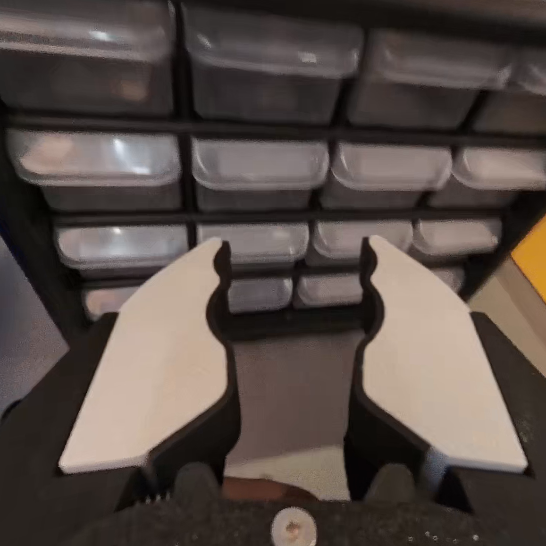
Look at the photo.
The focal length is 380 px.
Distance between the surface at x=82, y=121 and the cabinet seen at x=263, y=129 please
6.3 cm
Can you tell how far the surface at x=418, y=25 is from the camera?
11.3 cm
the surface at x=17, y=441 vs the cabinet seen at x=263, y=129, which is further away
The cabinet seen at x=263, y=129
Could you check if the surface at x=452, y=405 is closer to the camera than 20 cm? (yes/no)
Yes
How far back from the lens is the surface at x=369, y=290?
9.9 cm
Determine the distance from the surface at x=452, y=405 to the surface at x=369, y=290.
3.7 cm
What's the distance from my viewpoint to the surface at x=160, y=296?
9.9 cm
